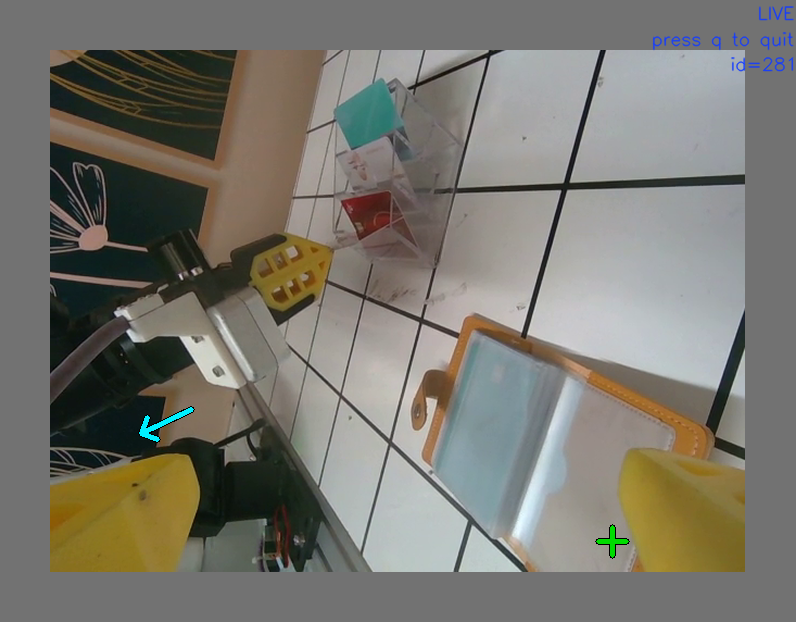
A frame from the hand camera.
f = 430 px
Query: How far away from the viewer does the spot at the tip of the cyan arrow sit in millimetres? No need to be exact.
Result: 699mm
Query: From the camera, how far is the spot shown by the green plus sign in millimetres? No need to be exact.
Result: 178mm
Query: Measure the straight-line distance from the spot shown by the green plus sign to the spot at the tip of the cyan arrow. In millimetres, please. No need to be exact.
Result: 735mm
